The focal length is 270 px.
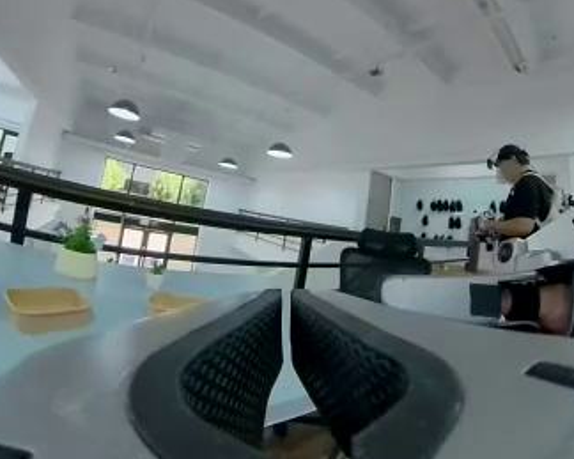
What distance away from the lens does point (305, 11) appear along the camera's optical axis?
2717 millimetres

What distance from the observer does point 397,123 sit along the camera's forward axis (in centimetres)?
427.9

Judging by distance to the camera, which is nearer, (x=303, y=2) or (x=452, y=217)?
(x=303, y=2)

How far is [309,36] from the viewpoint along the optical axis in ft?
10.710

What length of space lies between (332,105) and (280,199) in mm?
2529

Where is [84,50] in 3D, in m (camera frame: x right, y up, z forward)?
(-3.868, 3.113, 3.509)

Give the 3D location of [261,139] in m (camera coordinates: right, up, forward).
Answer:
(-0.646, 2.238, 6.402)

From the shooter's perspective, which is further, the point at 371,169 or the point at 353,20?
the point at 371,169

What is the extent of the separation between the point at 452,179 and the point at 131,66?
6.808 metres

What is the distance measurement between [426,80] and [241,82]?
3.269 m

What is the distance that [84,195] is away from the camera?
2.954ft

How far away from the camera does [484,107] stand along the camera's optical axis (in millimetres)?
3148

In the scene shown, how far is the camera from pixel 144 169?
5.733 m

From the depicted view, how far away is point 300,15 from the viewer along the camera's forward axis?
9.212 feet

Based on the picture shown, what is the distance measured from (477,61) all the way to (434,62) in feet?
2.077

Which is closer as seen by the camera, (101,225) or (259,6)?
(259,6)

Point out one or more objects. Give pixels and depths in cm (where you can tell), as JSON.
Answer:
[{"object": "person", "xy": [523, 208]}, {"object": "potted plant", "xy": [80, 248], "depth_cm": 68.2}]

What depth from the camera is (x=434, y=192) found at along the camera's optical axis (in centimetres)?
525.3
